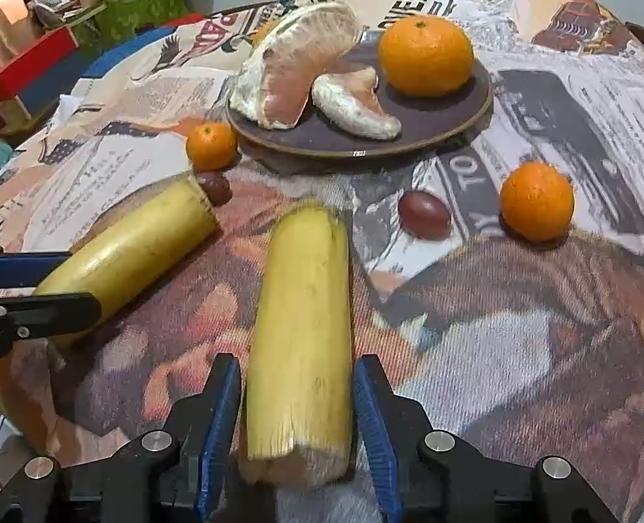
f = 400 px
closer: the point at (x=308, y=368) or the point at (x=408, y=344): The point at (x=308, y=368)
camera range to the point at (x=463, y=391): 13 cm
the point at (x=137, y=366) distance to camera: 16 cm
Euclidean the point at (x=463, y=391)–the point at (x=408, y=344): 3 cm
